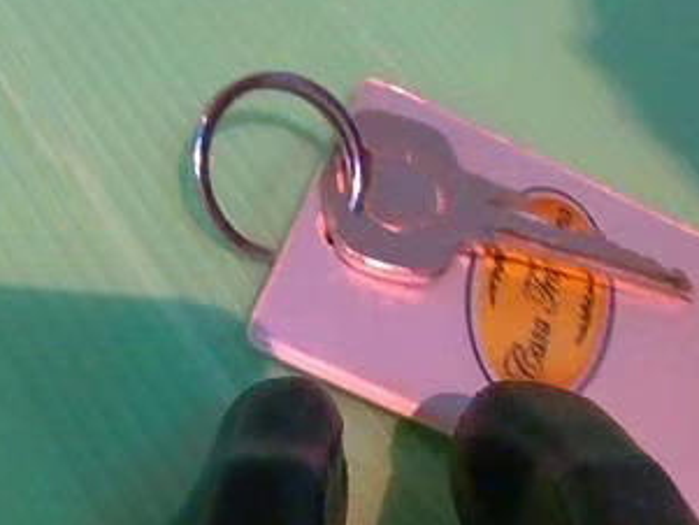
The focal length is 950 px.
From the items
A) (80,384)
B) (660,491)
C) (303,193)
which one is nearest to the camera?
(660,491)

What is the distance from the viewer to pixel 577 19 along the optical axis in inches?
6.47

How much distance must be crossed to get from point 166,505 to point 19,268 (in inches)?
1.30

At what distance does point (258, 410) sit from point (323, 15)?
7.1 cm

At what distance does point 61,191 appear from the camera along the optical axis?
0.115 metres

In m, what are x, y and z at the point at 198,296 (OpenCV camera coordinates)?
(-0.018, 0.004, 0.113)

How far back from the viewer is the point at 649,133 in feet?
0.507

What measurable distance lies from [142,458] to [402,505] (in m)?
0.030

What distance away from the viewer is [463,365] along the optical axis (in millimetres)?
114

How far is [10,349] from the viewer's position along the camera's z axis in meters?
0.103

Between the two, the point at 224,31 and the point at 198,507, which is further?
the point at 224,31

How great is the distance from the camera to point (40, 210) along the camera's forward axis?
4.44 inches

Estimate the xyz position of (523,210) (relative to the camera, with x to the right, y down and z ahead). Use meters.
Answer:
(0.024, -0.007, 0.130)

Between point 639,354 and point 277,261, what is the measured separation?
52 mm

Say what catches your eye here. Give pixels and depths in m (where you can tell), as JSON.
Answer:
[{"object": "white card tag", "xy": [679, 398], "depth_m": 0.129}, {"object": "silver key", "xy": [456, 207], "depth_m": 0.126}, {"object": "ring", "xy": [265, 156]}]

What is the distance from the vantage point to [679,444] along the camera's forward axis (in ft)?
0.417

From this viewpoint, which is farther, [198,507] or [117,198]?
[117,198]

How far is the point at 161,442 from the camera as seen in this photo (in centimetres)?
10.2
